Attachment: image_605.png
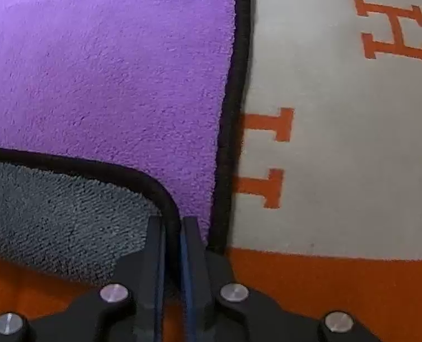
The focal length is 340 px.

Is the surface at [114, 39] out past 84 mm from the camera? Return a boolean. True
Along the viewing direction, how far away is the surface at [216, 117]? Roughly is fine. 146 mm
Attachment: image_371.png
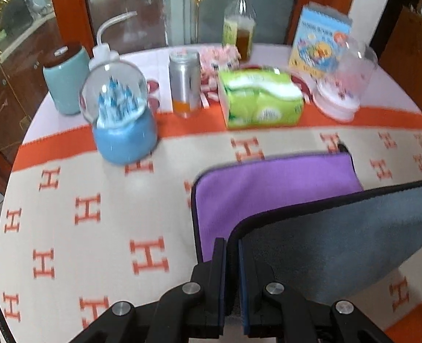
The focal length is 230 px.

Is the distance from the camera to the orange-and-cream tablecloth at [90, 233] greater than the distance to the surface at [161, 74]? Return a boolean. False
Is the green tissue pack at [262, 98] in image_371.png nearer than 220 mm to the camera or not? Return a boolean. False
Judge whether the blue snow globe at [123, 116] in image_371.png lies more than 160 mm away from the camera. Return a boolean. True
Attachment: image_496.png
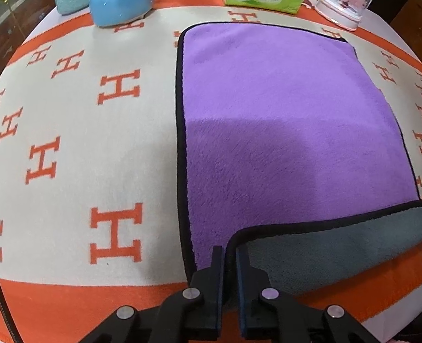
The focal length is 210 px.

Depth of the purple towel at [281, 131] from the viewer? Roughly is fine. 183 mm
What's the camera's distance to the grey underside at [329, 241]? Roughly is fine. 137 mm
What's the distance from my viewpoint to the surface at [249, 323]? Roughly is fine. 58 mm
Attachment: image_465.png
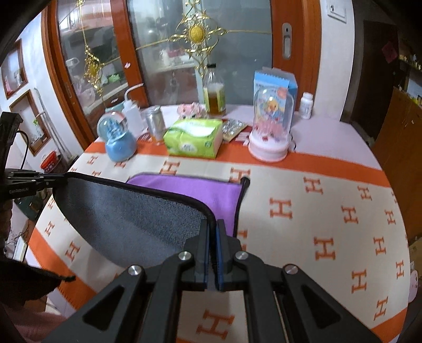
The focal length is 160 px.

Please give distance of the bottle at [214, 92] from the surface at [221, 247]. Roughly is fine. 522 mm
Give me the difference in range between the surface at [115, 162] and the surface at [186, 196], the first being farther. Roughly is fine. 310 mm
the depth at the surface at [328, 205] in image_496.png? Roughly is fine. 160 mm
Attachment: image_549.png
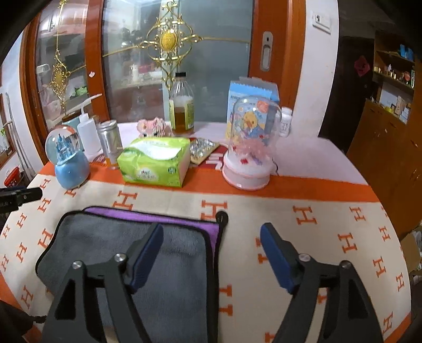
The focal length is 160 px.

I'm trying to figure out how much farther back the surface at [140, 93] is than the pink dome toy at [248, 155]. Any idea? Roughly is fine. 258 mm
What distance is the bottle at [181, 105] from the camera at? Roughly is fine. 422 mm
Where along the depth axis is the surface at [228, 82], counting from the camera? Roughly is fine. 528 mm
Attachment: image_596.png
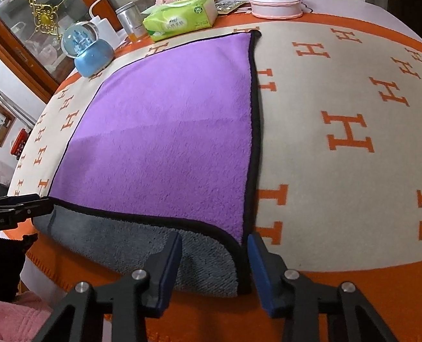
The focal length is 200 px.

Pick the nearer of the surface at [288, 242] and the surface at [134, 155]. The surface at [288, 242]
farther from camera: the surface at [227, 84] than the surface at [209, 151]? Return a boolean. True
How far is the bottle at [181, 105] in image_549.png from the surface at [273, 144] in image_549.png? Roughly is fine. 286 mm
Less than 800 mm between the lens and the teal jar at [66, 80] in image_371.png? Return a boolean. True
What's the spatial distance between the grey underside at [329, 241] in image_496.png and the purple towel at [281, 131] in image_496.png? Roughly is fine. 104 mm
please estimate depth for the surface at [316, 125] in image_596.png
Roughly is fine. 156 mm
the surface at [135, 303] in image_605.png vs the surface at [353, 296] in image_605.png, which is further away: The surface at [353, 296] in image_605.png
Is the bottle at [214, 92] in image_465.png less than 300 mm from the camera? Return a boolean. False
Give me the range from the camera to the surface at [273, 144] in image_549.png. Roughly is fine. 282 mm
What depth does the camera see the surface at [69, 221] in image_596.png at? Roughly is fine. 176 mm
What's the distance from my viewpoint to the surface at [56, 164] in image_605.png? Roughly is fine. 133 mm
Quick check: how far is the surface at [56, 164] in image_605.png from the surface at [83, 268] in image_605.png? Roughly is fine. 46 mm
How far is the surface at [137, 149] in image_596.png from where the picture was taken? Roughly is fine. 198 mm
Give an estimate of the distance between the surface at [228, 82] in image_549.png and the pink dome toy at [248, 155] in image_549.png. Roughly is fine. 396 mm
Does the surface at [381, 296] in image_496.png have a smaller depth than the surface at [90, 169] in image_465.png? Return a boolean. True
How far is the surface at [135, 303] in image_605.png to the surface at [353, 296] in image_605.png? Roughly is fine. 94 mm
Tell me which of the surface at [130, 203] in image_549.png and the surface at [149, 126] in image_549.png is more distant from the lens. The surface at [149, 126] in image_549.png
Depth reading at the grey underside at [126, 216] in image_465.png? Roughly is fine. 142 mm
